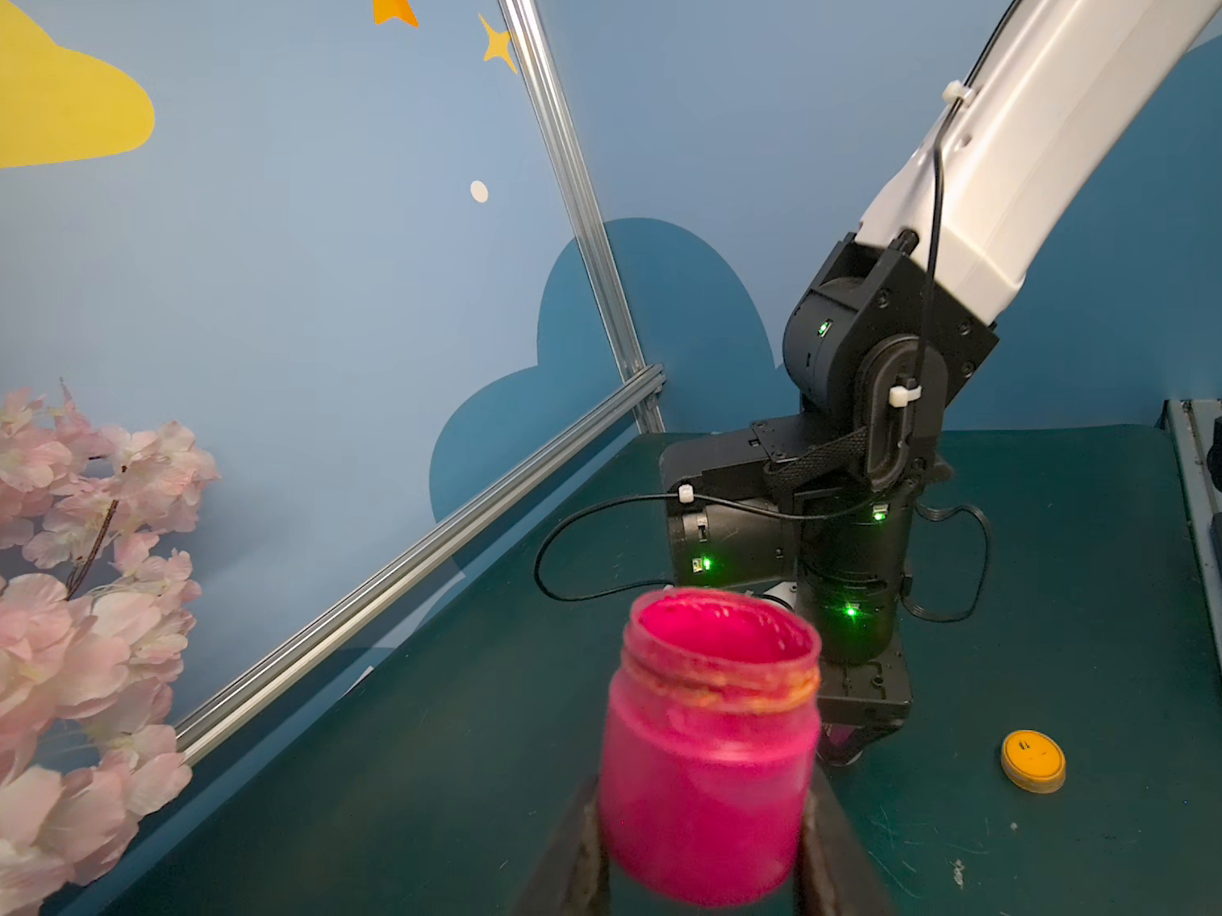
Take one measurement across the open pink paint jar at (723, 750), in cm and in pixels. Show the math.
Physical size ≈ 2.8 cm
Edges: (605, 729), (812, 767)
Size in pixels = √((812 − 605)² + (767 − 729)²) = 210 px
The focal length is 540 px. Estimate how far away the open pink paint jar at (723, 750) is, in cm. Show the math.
Distance from the camera = focal length × physical size / size in pixels = 540 × 2.8 / 210 = 7.2 cm
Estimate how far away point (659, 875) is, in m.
0.069
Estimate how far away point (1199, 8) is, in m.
0.196
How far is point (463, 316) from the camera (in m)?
0.665
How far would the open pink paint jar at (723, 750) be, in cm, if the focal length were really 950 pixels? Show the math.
Distance from the camera = focal length × physical size / size in pixels = 950 × 2.8 / 210 = 12.7 cm
